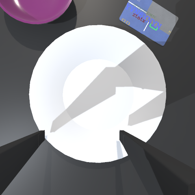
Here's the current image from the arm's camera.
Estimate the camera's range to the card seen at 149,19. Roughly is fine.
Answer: 16 cm
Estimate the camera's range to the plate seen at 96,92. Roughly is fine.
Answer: 15 cm
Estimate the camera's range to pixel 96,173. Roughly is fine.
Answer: 15 cm
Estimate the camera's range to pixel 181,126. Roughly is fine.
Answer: 17 cm
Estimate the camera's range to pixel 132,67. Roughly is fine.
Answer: 15 cm
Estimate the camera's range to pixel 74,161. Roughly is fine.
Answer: 15 cm
